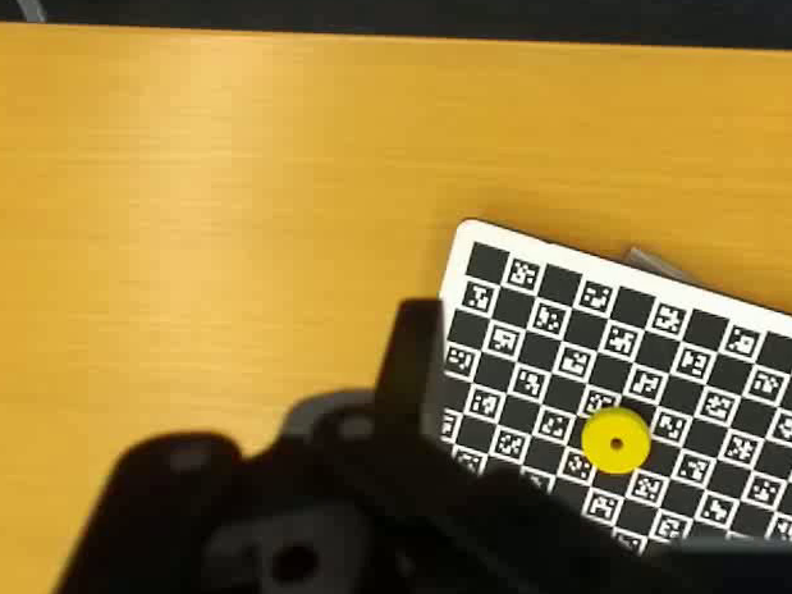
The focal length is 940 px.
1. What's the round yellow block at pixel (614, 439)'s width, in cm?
I'd say 3.8 centimetres.
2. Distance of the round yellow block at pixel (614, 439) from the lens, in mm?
The camera is 511 millimetres from the round yellow block at pixel (614, 439).
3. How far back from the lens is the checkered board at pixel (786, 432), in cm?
50.4 centimetres.
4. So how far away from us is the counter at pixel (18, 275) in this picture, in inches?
Maybe 21.8 inches.
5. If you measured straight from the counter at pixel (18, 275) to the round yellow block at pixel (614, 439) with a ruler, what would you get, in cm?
roughly 36.0 centimetres
